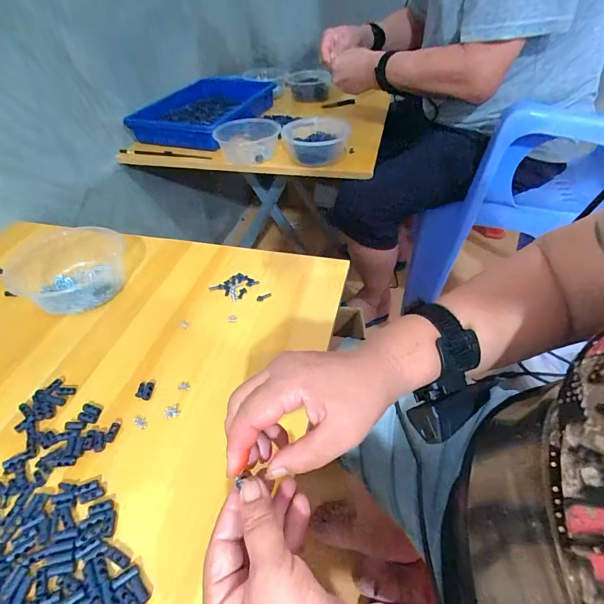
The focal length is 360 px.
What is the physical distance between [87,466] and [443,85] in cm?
70.9

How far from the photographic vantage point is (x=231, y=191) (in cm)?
114.1

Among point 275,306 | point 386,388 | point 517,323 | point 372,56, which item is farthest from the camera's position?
point 372,56

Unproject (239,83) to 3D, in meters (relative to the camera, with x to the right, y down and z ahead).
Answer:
(-0.147, -0.515, 0.860)

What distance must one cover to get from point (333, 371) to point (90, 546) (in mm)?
233

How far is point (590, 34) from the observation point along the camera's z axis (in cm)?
59.4

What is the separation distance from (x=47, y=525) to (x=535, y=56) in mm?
862

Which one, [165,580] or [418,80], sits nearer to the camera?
[165,580]

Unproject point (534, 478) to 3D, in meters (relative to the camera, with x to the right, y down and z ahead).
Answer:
(0.136, 0.103, 0.213)

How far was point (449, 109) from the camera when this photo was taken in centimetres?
63.8

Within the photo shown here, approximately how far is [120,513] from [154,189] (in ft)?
2.955

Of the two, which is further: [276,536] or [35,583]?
[35,583]

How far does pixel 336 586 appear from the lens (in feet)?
2.103

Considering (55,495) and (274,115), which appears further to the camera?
(274,115)

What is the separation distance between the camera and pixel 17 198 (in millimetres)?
596

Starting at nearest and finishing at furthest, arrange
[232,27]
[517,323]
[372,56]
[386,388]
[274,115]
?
[386,388]
[517,323]
[372,56]
[274,115]
[232,27]

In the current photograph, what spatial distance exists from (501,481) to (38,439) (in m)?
0.388

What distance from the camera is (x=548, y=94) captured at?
0.622 meters

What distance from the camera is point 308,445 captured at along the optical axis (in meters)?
0.233

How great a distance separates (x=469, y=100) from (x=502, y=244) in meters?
0.729

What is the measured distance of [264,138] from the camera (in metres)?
0.768

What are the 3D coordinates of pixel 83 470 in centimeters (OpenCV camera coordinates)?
(-19.2, 14.9, 32.1)

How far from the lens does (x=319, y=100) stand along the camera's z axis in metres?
0.932
